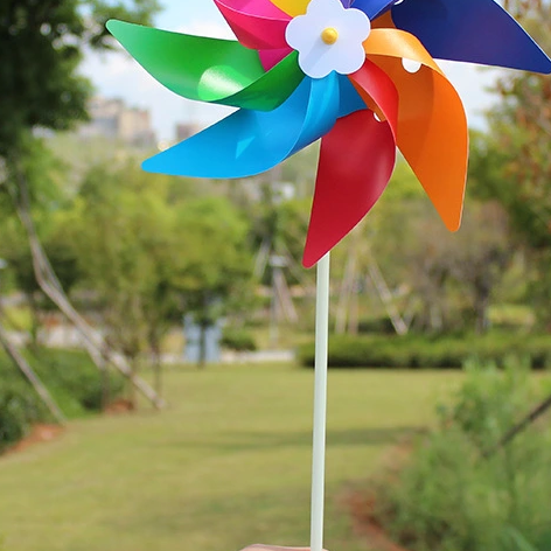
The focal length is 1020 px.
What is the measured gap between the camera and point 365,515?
7.75 meters

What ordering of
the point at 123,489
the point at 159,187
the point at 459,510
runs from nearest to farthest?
the point at 459,510, the point at 123,489, the point at 159,187

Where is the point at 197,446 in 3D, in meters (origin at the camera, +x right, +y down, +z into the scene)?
(-0.85, 1.87, 11.38)

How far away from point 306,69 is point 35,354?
15.5 m

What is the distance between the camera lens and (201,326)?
2330cm

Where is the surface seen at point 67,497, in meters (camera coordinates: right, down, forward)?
(-1.76, 1.88, 8.88)

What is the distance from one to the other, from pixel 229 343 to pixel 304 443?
14.7 metres

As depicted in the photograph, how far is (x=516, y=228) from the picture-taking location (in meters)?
20.4

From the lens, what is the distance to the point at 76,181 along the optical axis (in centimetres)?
4370

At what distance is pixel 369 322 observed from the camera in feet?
119

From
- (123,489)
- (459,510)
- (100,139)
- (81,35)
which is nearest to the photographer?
(459,510)

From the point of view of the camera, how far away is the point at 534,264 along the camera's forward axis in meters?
26.8

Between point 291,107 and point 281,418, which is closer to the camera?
point 291,107

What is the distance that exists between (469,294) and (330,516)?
921 inches

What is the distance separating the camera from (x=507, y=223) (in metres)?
24.4

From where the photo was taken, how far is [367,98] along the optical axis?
7.14 feet

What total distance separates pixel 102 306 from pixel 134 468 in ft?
17.8

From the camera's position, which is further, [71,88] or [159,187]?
[159,187]

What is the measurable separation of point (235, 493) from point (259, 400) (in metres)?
7.17

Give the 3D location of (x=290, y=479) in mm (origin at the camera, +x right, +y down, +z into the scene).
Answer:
(135, 1841, 9347)

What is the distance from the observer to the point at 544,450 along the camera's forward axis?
22.3ft

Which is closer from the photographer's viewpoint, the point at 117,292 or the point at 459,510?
the point at 459,510

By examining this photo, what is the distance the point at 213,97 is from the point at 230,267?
65.0ft
